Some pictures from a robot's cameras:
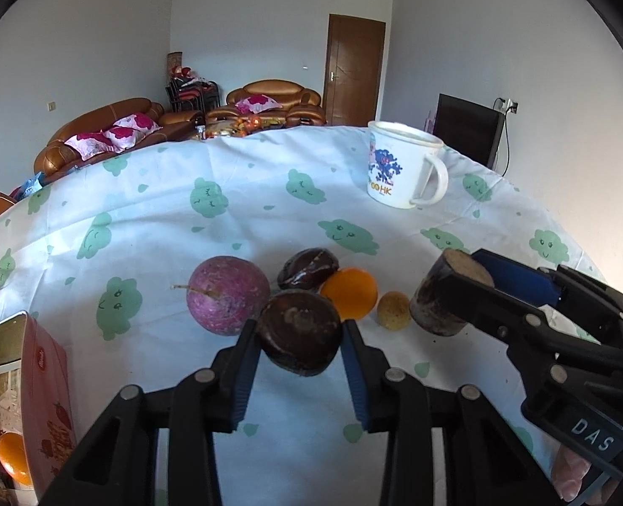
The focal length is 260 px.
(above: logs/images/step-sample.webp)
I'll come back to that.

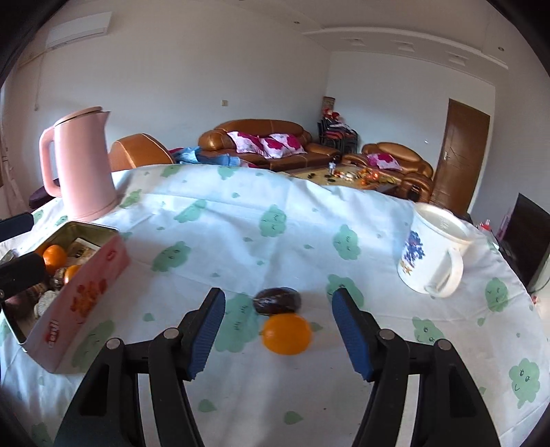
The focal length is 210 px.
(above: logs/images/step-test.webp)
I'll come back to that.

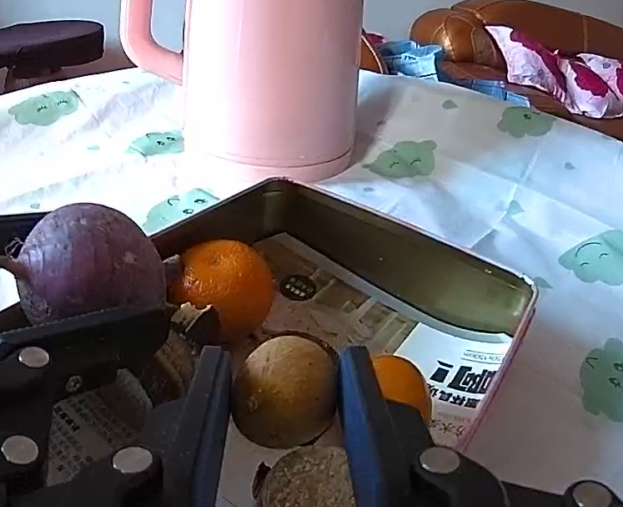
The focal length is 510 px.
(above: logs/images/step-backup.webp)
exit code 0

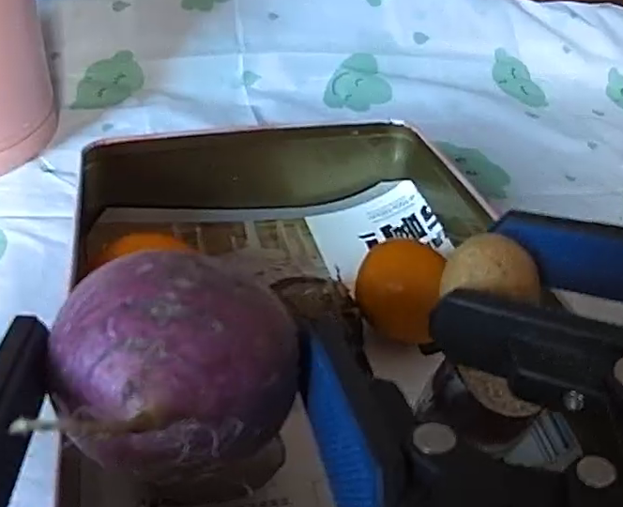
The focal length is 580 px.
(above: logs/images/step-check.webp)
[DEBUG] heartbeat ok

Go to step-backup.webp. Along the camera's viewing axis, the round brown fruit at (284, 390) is 0.111 meters out.
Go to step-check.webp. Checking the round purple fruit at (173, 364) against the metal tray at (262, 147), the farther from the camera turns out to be the metal tray.
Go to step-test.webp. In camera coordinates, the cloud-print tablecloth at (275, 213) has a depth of 0.350 meters.
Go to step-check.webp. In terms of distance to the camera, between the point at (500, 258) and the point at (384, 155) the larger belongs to the point at (384, 155).
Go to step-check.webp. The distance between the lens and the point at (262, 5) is 0.408 meters.
